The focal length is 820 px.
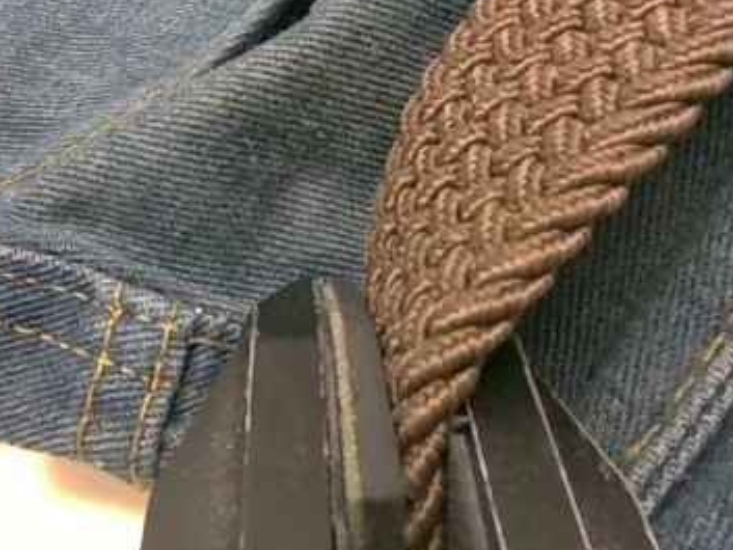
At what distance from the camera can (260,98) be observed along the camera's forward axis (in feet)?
0.326

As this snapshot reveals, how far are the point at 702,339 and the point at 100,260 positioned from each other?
0.068 meters

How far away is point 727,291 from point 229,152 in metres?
0.059

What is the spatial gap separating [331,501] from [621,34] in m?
0.051

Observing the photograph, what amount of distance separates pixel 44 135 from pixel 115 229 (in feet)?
0.100

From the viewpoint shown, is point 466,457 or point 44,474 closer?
point 466,457

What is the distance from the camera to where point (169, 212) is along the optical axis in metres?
0.099

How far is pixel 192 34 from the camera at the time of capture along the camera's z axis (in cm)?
11.9

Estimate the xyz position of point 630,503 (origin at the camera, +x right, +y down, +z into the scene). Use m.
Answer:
(0.020, 0.017, 0.063)

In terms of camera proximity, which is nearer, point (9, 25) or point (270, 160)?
point (270, 160)

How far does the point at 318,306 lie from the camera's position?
0.252ft

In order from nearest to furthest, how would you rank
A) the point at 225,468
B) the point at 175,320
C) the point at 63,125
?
the point at 225,468 < the point at 175,320 < the point at 63,125

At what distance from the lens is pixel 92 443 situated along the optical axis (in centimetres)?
9.5

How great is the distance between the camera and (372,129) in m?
0.099

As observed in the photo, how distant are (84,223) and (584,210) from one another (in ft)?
0.195

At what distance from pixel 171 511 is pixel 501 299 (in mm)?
31

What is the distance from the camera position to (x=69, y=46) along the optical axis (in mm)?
124

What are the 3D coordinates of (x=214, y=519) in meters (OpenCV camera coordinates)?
(-0.011, 0.018, 0.059)

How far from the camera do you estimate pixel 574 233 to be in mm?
70

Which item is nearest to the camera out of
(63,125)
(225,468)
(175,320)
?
(225,468)

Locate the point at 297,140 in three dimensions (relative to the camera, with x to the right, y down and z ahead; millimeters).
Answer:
(-9, -16, 100)

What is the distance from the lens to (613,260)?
3.59 inches
